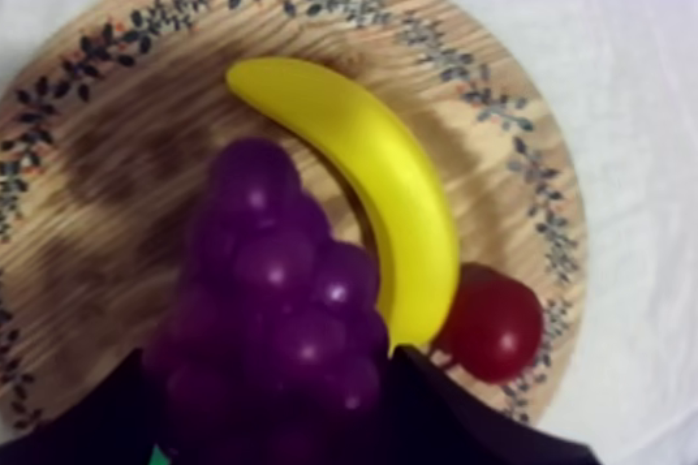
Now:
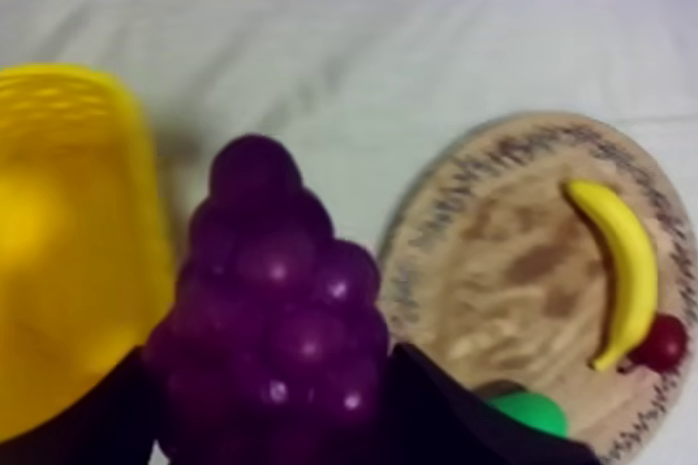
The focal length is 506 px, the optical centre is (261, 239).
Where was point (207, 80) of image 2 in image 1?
out of view
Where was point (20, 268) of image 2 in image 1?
out of view
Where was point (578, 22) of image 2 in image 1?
out of view
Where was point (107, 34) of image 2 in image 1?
out of view
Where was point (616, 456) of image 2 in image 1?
out of view
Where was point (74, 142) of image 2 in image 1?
out of view
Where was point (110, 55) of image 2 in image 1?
out of view
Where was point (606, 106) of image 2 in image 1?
out of view
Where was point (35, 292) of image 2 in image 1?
out of view
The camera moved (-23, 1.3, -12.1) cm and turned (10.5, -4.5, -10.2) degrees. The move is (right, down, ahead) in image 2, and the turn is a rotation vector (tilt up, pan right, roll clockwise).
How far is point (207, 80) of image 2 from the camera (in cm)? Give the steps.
Same point in image 1: out of view, so can't triangulate
Estimated depth ~ 37.4 cm
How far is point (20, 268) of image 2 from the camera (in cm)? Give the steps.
Same point in image 1: out of view, so can't triangulate
Estimated depth ~ 36.9 cm
